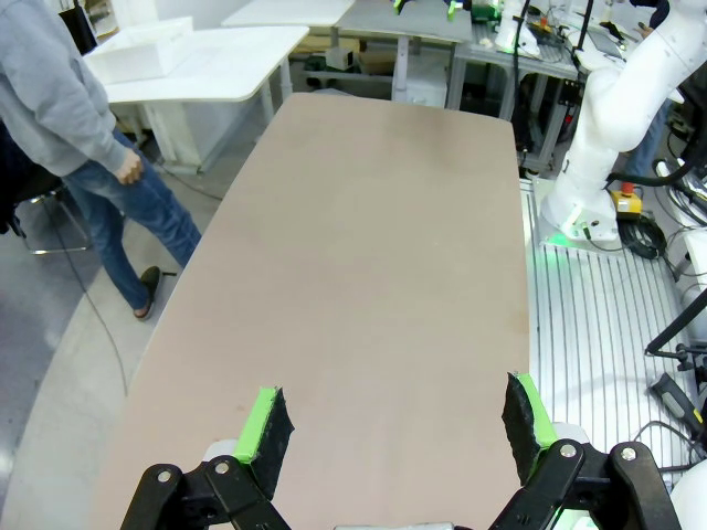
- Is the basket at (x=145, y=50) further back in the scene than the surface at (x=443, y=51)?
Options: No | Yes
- No
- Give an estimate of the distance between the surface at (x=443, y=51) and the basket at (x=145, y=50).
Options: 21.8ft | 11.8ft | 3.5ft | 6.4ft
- 6.4ft
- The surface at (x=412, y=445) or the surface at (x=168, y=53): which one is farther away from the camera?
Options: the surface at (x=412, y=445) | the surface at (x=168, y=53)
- the surface at (x=168, y=53)
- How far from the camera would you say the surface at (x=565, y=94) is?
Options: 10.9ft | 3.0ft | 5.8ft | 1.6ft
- 5.8ft
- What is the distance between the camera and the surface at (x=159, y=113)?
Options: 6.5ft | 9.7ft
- 6.5ft
